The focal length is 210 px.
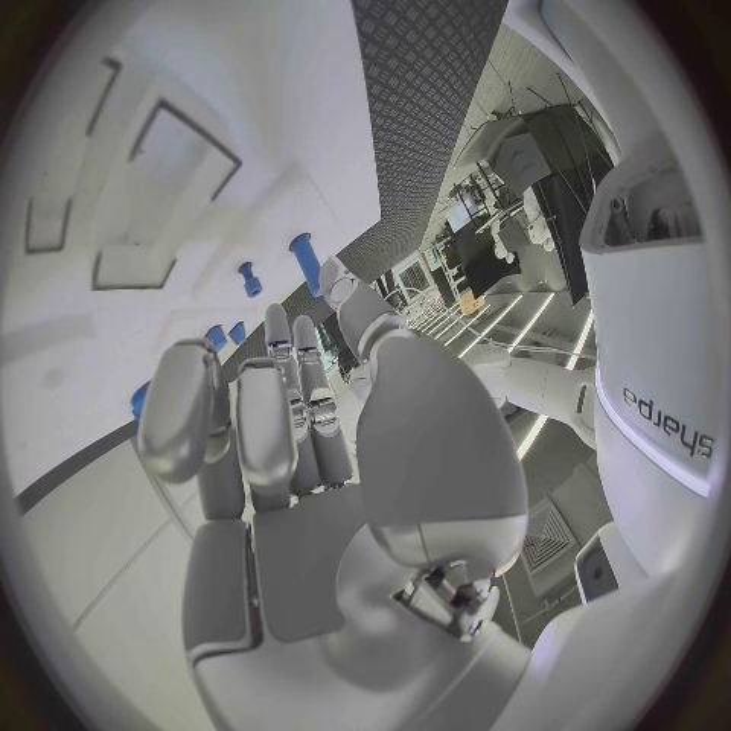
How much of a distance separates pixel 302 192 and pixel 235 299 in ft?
0.349

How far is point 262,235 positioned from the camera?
0.413 feet

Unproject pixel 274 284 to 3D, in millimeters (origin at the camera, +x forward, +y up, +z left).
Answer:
(210, 72, 92)

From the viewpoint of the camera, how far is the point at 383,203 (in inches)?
8.30

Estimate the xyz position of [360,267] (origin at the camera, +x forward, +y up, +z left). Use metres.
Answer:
(0.399, 0.159, -0.004)

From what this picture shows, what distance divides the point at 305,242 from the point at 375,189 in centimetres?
8.4

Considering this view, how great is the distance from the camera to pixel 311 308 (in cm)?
43.9

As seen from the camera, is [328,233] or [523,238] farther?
[523,238]

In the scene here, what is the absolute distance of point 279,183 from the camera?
99 mm

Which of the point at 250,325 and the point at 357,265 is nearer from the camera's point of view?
the point at 250,325

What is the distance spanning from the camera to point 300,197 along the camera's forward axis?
122 millimetres

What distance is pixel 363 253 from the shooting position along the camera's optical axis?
336 mm

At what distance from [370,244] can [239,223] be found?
254 mm

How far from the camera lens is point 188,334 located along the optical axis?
0.151 m

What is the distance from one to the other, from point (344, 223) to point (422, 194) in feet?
0.446

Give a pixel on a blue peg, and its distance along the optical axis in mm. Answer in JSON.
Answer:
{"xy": [303, 259], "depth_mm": 159}

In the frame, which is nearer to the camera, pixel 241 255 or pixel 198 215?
pixel 198 215

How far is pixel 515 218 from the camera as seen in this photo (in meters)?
1.575
